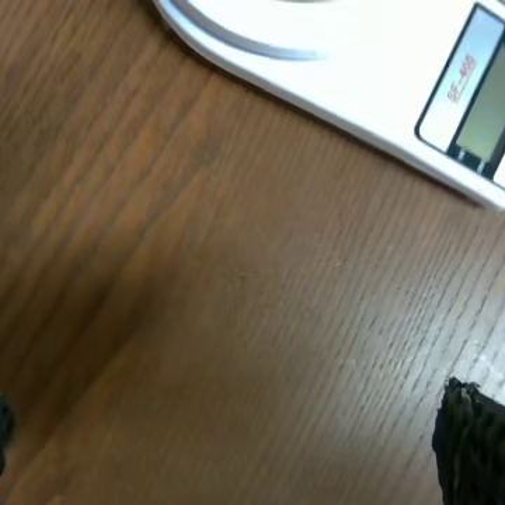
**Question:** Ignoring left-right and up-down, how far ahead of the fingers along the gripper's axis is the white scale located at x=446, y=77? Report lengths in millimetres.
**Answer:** 142 mm

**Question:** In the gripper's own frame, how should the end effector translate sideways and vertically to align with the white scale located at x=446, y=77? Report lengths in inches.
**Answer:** right by 3.8 in, up by 2.1 in

